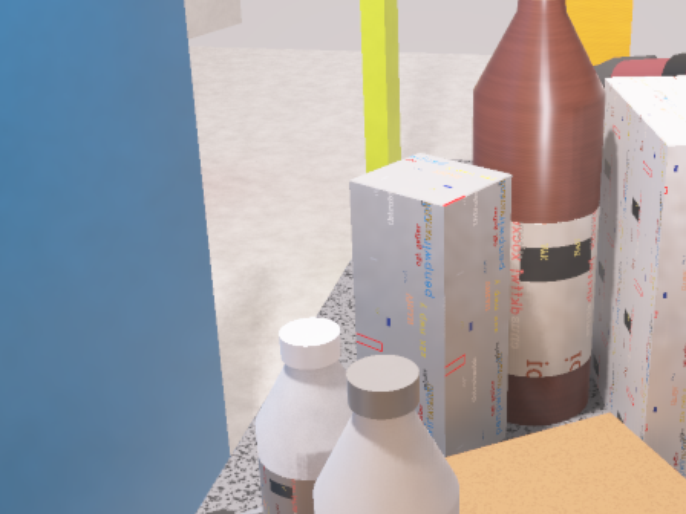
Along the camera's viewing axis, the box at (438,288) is 0.60 m out.
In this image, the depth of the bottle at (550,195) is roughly 0.64 m.
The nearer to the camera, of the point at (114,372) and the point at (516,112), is the point at (516,112).
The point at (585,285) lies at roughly 0.68 m from the camera.
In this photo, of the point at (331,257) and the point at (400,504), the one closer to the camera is the point at (400,504).
